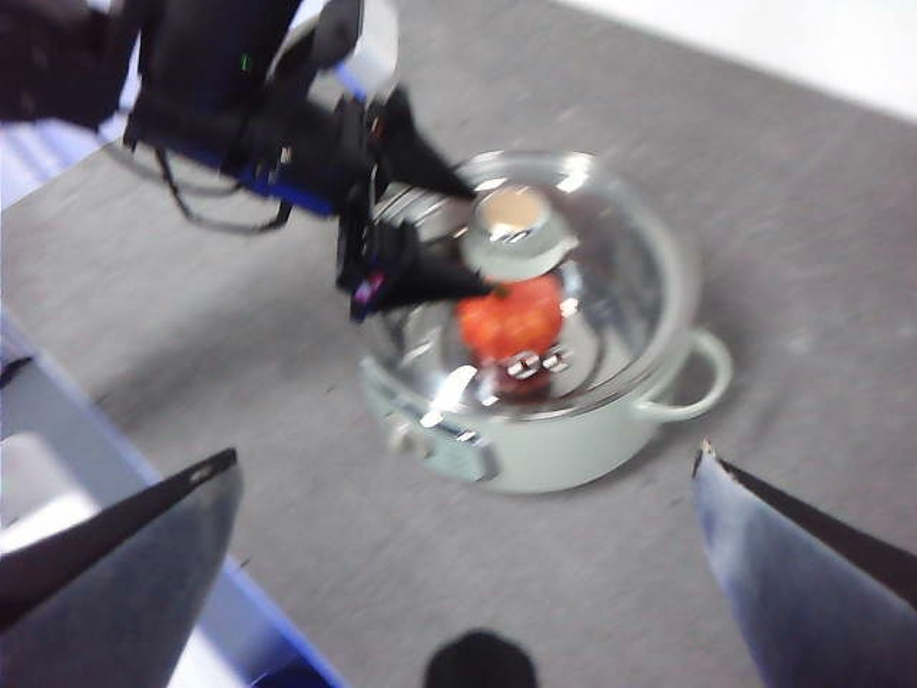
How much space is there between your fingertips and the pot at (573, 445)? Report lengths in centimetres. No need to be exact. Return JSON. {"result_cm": 29}
